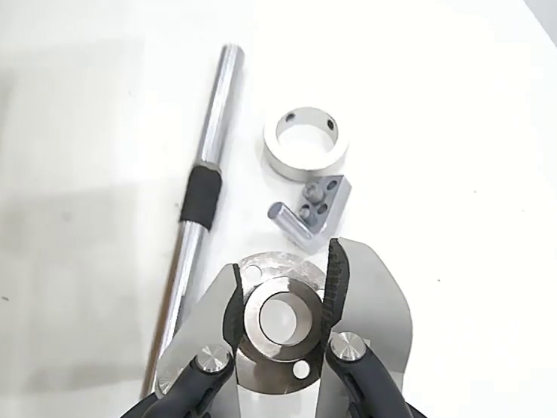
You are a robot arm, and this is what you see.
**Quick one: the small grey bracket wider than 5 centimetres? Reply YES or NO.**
NO

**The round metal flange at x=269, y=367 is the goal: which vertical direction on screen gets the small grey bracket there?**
down

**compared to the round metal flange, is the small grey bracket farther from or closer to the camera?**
farther

